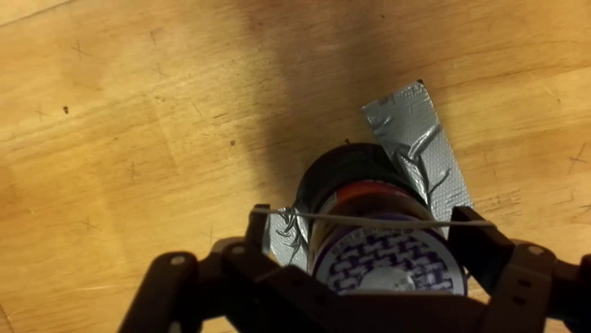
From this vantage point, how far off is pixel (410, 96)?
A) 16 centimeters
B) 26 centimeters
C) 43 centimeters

B) 26 centimeters

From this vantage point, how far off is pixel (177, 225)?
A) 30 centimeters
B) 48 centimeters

A) 30 centimeters

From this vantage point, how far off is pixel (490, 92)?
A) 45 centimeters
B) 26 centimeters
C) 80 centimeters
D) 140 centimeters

B) 26 centimeters

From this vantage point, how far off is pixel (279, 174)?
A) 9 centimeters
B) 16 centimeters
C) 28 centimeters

C) 28 centimeters

